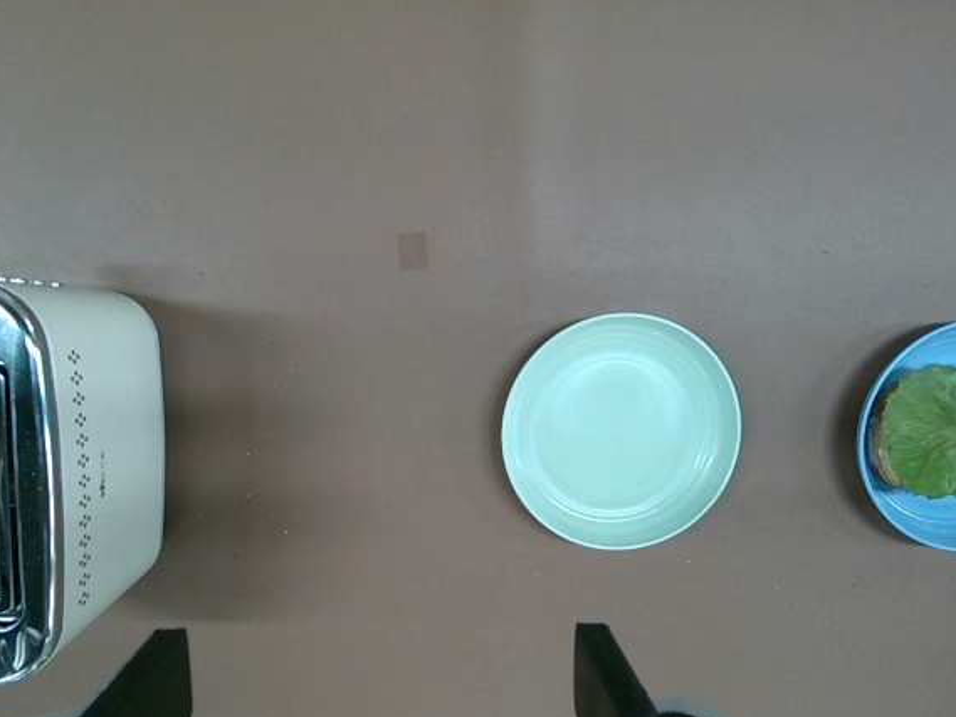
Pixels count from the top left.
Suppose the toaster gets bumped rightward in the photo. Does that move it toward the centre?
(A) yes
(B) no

(A)

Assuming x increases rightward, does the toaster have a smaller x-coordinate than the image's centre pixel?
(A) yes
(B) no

(A)

